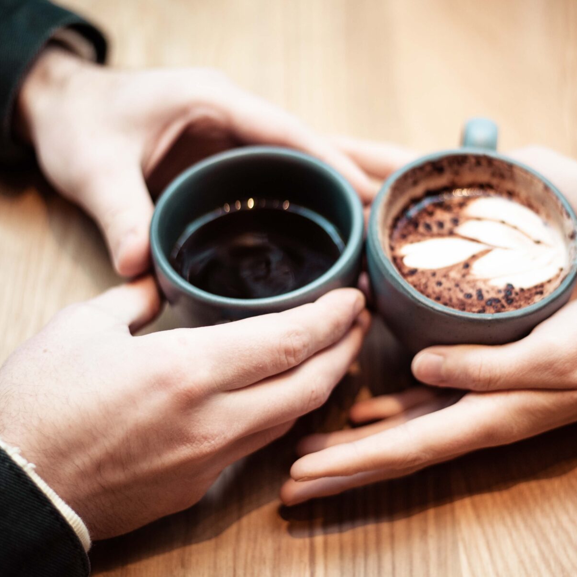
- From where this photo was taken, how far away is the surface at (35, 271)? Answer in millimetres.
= 404
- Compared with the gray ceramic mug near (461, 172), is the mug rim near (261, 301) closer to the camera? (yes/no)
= yes
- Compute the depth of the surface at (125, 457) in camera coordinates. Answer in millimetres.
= 309
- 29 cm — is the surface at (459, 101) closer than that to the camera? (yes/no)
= no
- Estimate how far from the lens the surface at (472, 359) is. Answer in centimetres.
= 32
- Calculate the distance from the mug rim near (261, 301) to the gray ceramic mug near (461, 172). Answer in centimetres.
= 11
